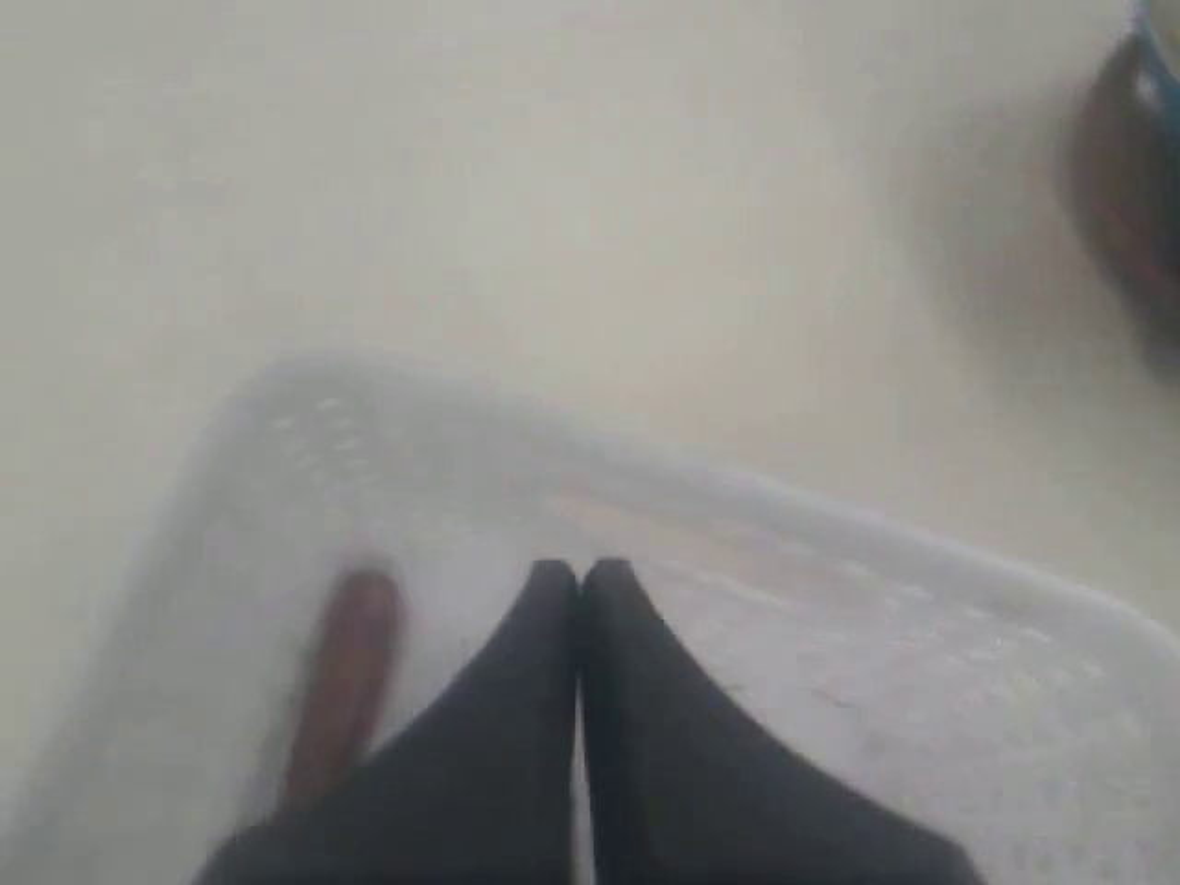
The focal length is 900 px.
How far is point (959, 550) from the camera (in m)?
0.233
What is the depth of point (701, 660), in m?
0.214
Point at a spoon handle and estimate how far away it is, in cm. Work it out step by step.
Location: (342, 673)
Edges: (303, 681), (382, 707)
Size in the image = sqrt((382 - 303)**2 + (707 - 681)**2) = 83 px
True size ~ 1.9 cm
Depth = focal length * true size / size in the image = 900 * 1.9 / 83 = 20.6 cm
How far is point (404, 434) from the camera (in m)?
0.232
